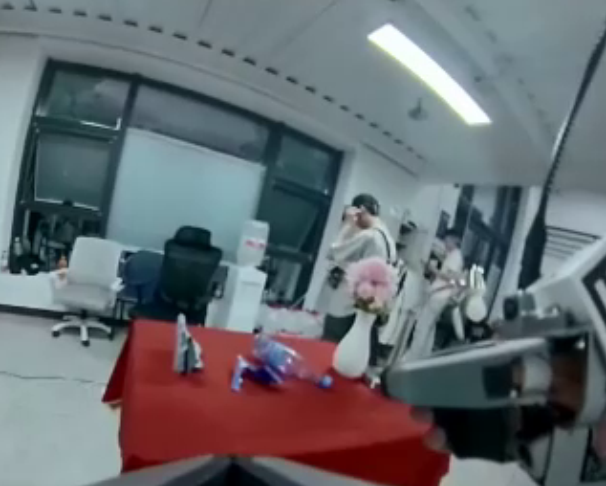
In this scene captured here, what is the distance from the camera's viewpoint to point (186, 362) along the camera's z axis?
0.541 m

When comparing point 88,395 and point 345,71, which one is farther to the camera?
point 345,71

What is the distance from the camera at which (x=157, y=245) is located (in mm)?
2887

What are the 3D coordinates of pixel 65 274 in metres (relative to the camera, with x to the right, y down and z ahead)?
(-2.106, 0.189, 2.033)

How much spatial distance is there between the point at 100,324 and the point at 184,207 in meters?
1.551

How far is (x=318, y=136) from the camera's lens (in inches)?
150.28

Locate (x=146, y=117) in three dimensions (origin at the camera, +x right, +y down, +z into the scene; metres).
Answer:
(-1.572, -1.416, 2.762)

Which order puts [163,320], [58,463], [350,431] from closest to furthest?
1. [350,431]
2. [58,463]
3. [163,320]

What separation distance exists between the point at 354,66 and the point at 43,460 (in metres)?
3.645

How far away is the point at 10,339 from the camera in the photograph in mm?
1399

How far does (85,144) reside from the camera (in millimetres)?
2428

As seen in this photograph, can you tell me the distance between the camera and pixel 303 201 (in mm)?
3901

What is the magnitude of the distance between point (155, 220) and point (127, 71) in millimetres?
1658

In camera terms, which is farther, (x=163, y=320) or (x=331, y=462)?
(x=163, y=320)

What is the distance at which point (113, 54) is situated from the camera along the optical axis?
2.240m

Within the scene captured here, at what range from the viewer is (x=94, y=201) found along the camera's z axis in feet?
8.309

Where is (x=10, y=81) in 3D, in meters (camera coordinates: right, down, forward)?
(-2.448, -1.694, 1.702)

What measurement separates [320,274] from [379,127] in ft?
6.722

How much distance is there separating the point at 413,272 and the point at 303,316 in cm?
160.5

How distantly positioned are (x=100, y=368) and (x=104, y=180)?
1.966 meters

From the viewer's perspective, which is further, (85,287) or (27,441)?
(85,287)

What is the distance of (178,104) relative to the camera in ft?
9.671

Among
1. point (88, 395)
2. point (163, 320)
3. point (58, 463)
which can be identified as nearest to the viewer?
point (58, 463)
